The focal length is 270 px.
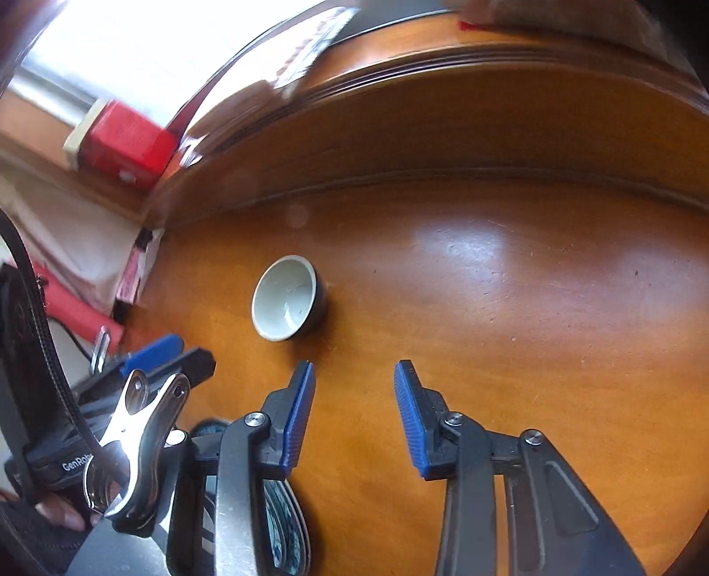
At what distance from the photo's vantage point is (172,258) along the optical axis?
42.5cm

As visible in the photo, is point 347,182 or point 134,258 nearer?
point 347,182

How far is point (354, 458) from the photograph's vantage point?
0.154 m

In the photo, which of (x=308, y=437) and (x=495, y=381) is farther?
(x=308, y=437)

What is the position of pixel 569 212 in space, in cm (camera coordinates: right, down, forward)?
(13.6, -5.4, 12.8)

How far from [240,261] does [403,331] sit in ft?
0.671

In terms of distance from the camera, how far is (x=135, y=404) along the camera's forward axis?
0.089 meters

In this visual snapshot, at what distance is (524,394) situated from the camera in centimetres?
11.8

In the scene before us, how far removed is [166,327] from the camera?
0.356 meters

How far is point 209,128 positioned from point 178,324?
0.891 feet

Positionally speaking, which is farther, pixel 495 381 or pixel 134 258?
pixel 134 258

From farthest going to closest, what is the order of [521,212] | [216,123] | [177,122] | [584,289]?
[177,122] > [216,123] > [521,212] > [584,289]

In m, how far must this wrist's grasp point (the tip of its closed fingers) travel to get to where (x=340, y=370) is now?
0.053

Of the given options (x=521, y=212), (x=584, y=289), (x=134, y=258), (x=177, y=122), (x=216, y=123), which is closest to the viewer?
(x=584, y=289)

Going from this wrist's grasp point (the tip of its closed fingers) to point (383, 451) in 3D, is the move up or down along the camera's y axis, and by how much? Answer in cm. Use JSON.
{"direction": "down", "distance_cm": 5.8}

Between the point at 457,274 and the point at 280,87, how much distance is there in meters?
0.158

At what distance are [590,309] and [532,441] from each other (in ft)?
0.314

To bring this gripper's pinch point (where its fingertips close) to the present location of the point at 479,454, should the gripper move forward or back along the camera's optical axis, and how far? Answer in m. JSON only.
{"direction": "back", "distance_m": 0.070}

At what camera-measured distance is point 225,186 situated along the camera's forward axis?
0.908 ft

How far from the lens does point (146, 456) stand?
0.161 feet

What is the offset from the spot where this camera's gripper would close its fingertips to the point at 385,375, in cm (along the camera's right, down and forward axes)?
(1.7, 1.2, 3.3)

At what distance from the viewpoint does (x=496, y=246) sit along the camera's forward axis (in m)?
0.149

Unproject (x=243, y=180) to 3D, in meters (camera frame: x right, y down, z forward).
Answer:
(-0.121, -0.125, 0.260)

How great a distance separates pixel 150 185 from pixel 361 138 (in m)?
0.481

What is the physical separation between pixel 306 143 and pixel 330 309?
13.1 cm

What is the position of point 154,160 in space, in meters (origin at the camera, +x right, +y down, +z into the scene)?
(-0.364, -0.246, 0.350)

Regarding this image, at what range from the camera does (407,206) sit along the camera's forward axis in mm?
191
